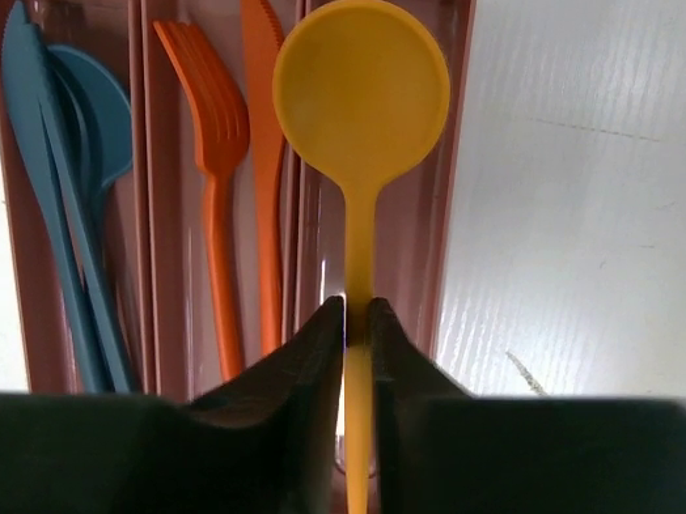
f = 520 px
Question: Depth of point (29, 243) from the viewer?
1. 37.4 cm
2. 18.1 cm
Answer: 2.

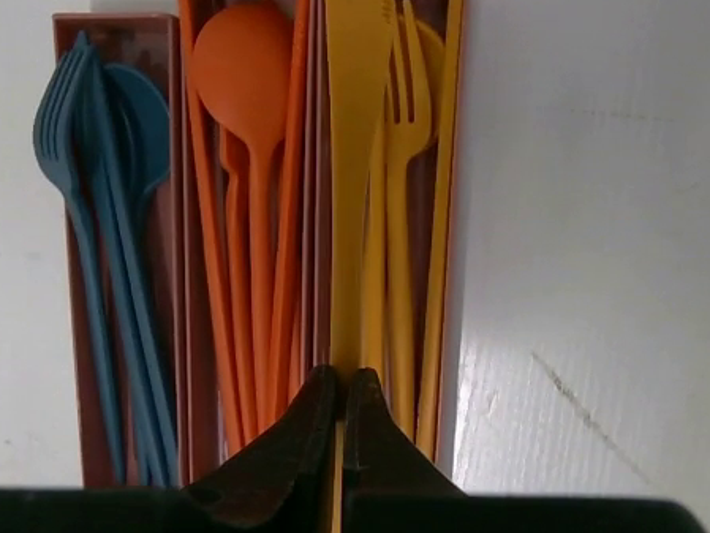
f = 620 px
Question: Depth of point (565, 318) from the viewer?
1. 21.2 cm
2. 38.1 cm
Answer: 1.

